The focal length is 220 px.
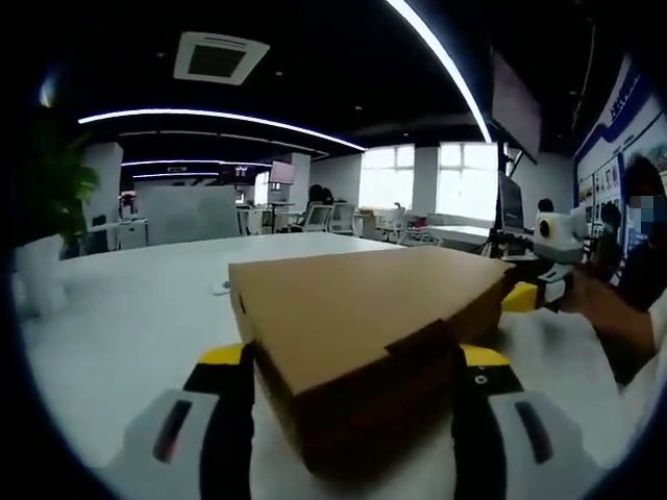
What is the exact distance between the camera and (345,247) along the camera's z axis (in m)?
0.79

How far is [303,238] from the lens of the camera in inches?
37.30

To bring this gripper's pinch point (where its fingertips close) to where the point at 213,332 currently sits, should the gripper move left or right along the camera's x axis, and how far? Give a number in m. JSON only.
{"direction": "left", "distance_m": 0.162}

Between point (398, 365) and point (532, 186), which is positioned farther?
point (532, 186)

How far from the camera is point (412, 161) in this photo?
193.17 inches

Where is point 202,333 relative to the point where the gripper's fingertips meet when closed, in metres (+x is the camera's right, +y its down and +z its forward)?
(-0.173, 0.047, 0.082)

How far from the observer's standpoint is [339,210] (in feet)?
11.90

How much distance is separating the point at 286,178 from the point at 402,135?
3028 millimetres

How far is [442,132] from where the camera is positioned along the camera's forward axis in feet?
13.62

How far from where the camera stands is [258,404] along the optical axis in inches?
5.22

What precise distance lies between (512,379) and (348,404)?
0.07 metres

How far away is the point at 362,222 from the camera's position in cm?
490.1

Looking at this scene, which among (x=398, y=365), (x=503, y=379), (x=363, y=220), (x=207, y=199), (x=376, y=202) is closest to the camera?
(x=503, y=379)

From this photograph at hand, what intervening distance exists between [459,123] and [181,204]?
4444 millimetres

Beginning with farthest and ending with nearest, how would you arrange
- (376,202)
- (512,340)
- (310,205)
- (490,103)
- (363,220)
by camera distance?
(376,202) > (363,220) > (310,205) > (490,103) > (512,340)

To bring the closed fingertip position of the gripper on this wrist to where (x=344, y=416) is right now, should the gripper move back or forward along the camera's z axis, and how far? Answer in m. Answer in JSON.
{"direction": "back", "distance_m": 0.048}

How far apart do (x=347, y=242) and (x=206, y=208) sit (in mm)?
660

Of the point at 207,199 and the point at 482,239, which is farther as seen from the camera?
the point at 482,239

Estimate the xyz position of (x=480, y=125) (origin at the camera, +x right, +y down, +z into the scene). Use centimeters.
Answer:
(226.8, -219.6, 281.5)

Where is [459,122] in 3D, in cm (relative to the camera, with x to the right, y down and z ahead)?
(208.9, -248.7, 326.7)

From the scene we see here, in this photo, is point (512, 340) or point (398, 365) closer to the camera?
point (398, 365)

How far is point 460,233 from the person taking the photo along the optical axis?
6.574 ft

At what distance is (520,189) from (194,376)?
4.285ft

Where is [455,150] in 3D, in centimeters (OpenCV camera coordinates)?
(243.8, -234.3, 421.9)

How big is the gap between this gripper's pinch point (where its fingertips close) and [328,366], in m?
0.05

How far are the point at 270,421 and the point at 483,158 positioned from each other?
524.2 cm

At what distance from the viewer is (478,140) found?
12.289 feet
